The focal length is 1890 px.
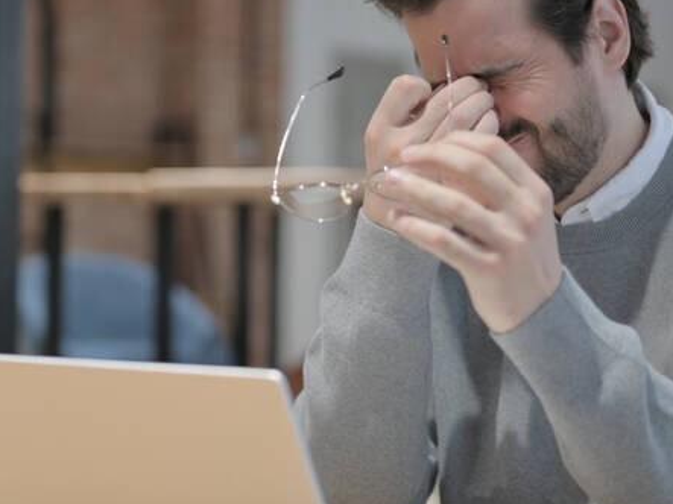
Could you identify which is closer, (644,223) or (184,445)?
(184,445)

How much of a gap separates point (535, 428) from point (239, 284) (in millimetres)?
3126

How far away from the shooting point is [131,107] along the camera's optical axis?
9797 millimetres

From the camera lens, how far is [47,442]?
1125mm

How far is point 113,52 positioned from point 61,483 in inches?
342

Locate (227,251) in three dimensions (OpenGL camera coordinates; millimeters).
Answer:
(-576, 4, -9945)

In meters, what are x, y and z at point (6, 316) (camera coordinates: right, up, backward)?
(-0.51, -0.10, -2.93)

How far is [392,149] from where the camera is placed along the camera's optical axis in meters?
1.43

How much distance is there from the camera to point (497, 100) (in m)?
1.55

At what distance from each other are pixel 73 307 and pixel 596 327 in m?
6.04

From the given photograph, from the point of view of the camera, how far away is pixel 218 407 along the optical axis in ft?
3.33

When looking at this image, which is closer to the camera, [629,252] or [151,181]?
[629,252]

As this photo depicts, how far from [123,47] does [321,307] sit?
8.31 meters

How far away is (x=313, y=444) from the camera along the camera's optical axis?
5.19 ft

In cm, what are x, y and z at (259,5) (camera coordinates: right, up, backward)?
(-41, 131, -1002)

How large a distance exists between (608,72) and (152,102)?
27.7 feet

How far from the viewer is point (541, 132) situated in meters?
1.55

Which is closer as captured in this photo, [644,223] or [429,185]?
[429,185]

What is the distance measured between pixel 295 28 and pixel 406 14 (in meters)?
8.68

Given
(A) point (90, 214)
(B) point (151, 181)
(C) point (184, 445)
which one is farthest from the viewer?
(A) point (90, 214)

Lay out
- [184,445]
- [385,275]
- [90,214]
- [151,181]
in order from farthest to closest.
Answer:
1. [90,214]
2. [151,181]
3. [385,275]
4. [184,445]

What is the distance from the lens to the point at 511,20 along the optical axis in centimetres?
154

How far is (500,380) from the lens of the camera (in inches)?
61.9
